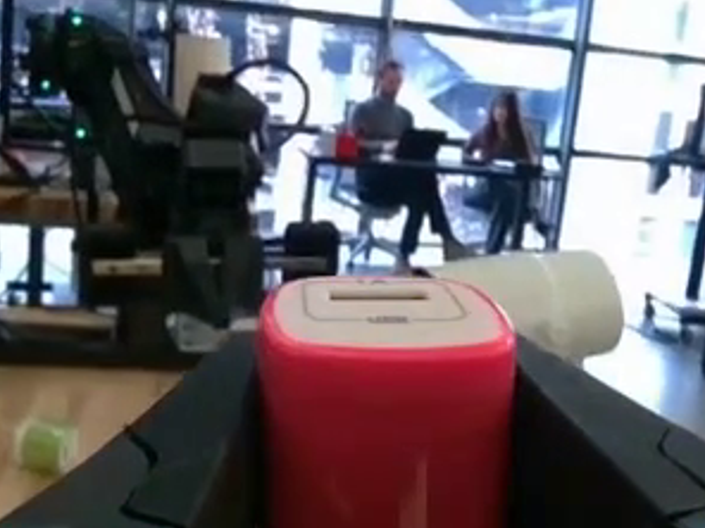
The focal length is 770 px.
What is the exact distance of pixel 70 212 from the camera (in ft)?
5.445

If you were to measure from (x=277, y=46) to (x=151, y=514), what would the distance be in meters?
4.431

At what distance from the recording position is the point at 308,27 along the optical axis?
14.112ft

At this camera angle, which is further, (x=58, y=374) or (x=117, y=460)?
(x=58, y=374)

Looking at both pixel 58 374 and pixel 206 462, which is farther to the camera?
pixel 58 374

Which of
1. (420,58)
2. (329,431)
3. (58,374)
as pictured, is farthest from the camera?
(420,58)

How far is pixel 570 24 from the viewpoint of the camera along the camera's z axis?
4.517 meters

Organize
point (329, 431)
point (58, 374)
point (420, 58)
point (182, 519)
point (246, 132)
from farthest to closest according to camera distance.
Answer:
point (420, 58), point (58, 374), point (246, 132), point (329, 431), point (182, 519)

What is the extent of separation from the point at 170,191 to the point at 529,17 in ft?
13.908

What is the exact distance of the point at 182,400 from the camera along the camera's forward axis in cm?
8.1

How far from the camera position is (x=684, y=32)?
4583mm

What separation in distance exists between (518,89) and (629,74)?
673 mm

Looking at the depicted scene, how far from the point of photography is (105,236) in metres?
0.558

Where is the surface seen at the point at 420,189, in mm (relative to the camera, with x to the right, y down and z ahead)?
(353, -400, 4133)

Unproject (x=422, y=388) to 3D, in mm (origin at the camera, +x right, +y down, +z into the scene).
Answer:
(8, 14, 87)

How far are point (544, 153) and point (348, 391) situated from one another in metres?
4.745

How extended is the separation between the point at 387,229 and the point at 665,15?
209.9cm

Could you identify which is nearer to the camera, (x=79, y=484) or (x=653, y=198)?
(x=79, y=484)

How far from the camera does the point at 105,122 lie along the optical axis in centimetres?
73.1

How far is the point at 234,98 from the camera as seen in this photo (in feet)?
1.942

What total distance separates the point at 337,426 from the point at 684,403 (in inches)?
133.41

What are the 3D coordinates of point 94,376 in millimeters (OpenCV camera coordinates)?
(-238, 103, 703)

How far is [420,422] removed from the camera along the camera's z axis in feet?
0.285
